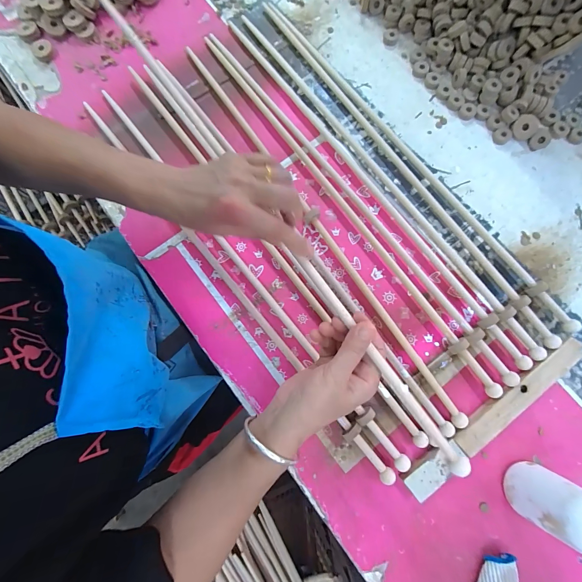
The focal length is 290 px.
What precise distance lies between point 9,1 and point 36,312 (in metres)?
0.662

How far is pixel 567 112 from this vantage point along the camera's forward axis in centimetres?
45.2

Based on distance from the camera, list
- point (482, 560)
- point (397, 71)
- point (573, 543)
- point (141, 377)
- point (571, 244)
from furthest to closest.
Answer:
1. point (397, 71)
2. point (571, 244)
3. point (482, 560)
4. point (573, 543)
5. point (141, 377)

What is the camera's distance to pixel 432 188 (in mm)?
438

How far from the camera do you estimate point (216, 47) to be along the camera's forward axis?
1.605 feet

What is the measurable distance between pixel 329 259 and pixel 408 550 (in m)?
0.377

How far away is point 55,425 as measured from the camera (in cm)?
17.2

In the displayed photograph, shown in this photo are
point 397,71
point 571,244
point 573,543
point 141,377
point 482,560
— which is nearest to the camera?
point 141,377

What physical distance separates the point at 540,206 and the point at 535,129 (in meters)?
0.122

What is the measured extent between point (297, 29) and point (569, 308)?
2.031 feet

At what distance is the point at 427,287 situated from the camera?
0.409 m

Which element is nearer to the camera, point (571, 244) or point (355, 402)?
point (355, 402)

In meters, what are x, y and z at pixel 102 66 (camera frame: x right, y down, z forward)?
(-0.320, -0.383, 0.486)

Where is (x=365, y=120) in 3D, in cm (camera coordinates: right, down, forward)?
(11.9, -27.4, 45.9)

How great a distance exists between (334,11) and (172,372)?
0.653m

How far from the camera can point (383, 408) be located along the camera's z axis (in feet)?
1.248

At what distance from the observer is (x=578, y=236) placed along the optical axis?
0.421m

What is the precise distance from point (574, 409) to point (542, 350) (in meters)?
0.093

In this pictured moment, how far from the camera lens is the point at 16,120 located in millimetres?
273

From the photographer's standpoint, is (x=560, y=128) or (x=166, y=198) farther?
(x=560, y=128)

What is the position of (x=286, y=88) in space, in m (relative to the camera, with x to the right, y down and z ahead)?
(-0.008, -0.337, 0.475)

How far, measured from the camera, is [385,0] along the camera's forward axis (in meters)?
0.486
